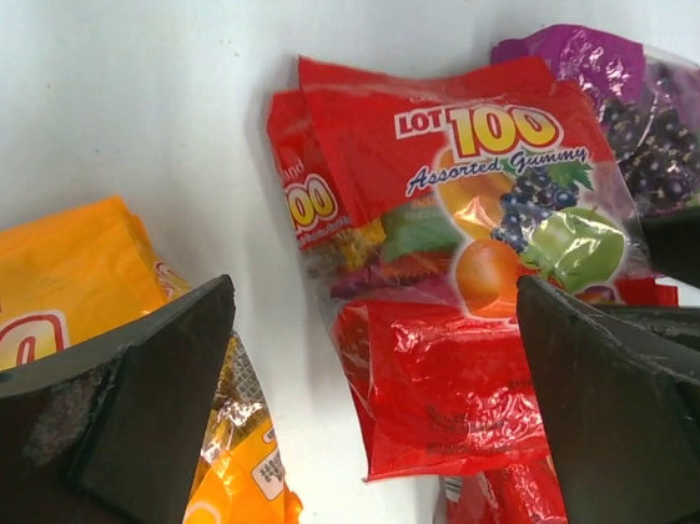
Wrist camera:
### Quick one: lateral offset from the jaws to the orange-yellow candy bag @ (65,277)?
Just about 100 mm to the left.

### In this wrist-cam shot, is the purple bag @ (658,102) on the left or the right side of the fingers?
Right for the purple bag @ (658,102).

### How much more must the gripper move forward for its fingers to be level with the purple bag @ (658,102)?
That'd be 141 mm.

